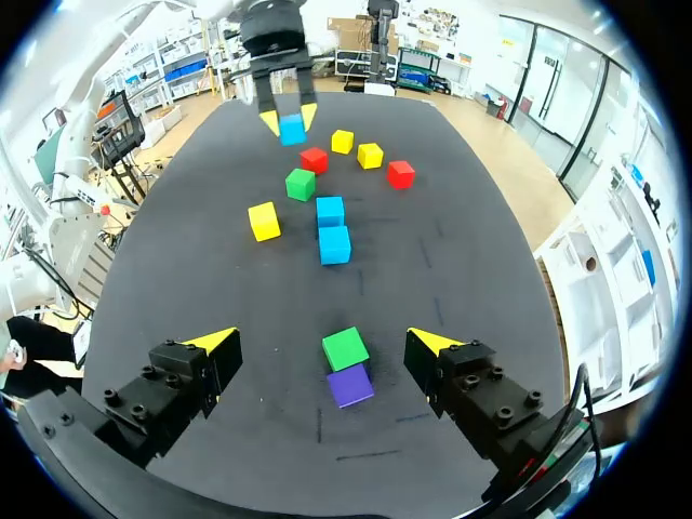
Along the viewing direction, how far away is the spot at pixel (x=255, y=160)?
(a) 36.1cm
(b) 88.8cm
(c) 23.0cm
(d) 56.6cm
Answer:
a
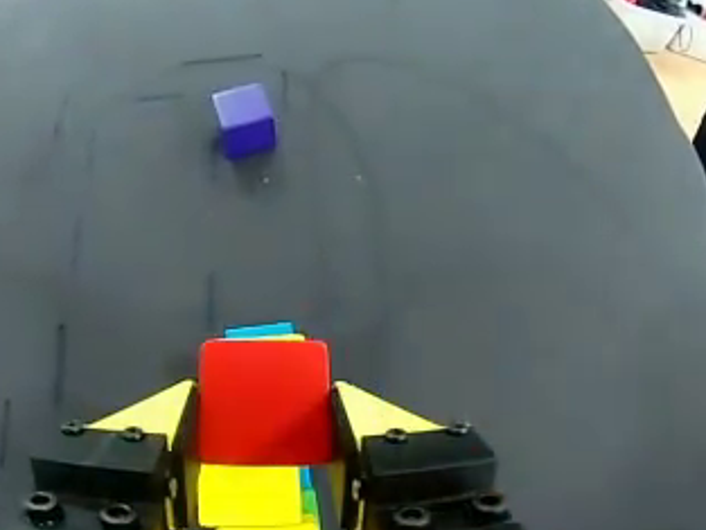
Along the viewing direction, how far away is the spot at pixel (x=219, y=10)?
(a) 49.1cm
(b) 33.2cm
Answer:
b
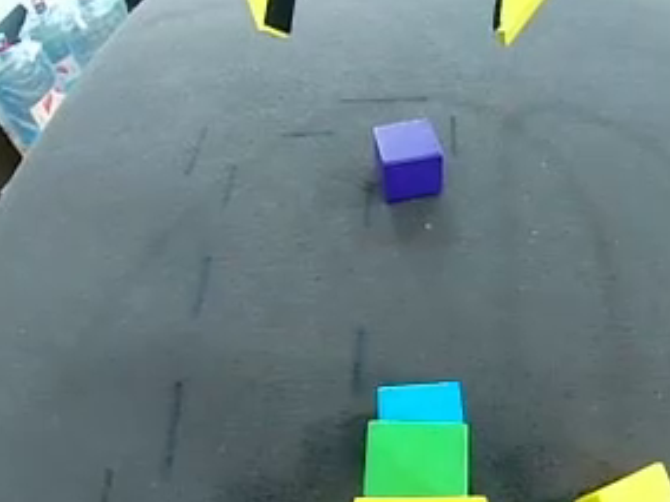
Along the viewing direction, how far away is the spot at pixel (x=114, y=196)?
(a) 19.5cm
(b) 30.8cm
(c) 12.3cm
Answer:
b
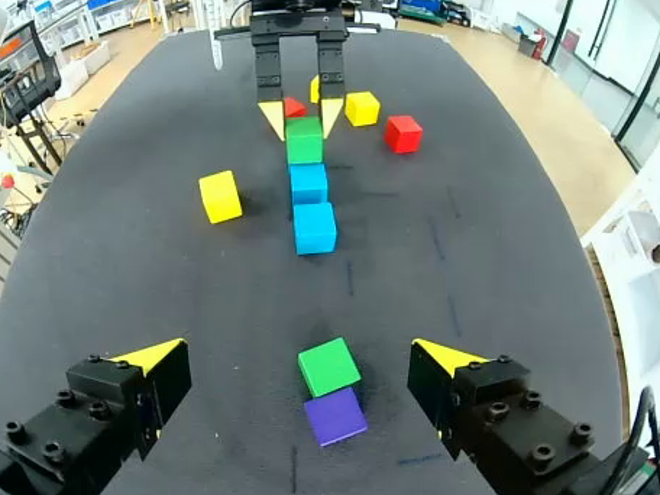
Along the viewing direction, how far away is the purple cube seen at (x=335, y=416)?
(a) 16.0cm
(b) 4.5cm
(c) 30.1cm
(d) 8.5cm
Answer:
a
